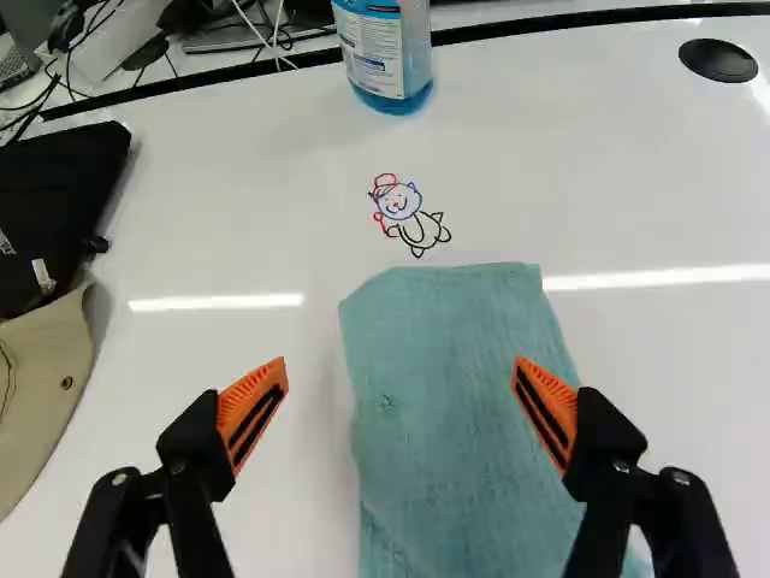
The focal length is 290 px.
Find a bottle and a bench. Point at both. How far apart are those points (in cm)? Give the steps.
Bottle: pixel (381, 55), depth ≈ 29.2 cm
Bench: pixel (241, 241), depth ≈ 30.4 cm
Gap in the image plane ≈ 24.1 cm
Depth gap = 30.4 − 29.2 = 1.2 cm
Distance = √(gap in the image plane² + depth gap²) = √(24.1² + 1.2²) = 24.1 cm
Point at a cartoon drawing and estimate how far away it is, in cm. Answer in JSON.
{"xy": [400, 201], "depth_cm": 29.9}
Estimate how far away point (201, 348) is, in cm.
26.2
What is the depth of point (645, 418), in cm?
19.9
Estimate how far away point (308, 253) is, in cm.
28.8
